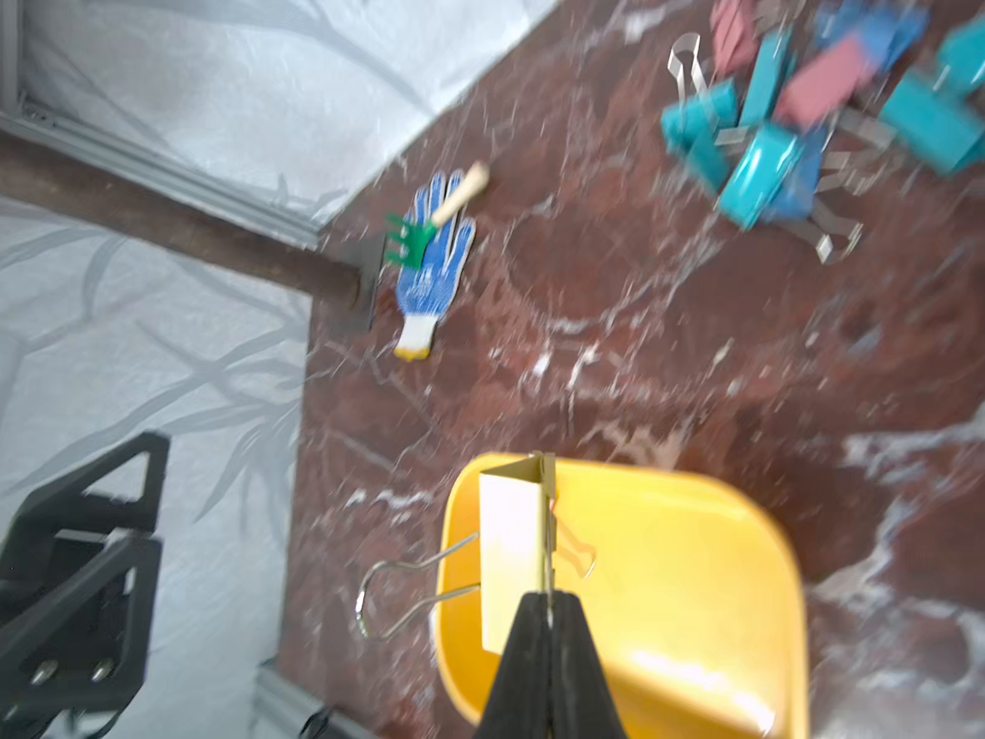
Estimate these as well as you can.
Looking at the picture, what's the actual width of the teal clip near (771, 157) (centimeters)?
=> 2.8
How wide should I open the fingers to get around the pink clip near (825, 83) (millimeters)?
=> 30
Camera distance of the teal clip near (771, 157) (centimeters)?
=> 24.5
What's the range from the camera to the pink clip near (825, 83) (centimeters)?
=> 24.1
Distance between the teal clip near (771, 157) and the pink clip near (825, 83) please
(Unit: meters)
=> 0.049
